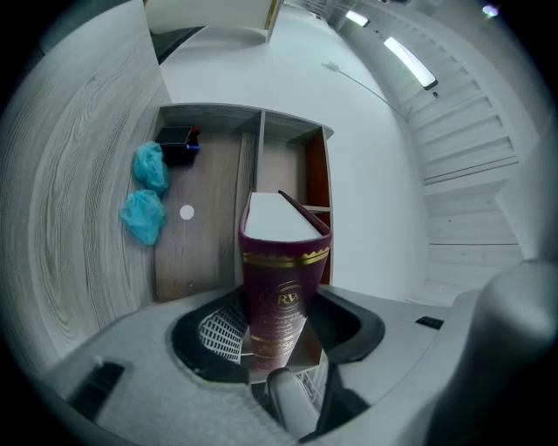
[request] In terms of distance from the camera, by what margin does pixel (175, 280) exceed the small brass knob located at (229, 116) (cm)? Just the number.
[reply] no small brass knob visible
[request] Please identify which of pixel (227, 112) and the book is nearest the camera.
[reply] book
